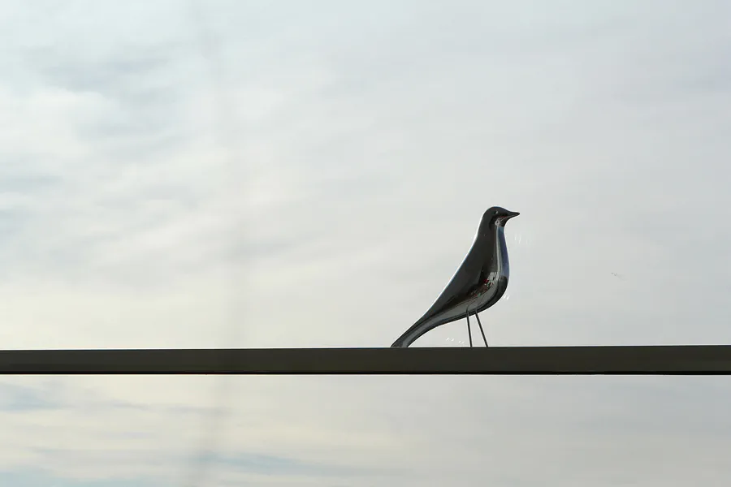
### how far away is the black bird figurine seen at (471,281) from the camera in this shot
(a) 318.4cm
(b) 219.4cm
b

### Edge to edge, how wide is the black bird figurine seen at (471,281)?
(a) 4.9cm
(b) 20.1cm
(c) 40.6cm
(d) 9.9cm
d

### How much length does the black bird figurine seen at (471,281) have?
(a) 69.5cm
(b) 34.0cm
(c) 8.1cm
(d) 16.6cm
b

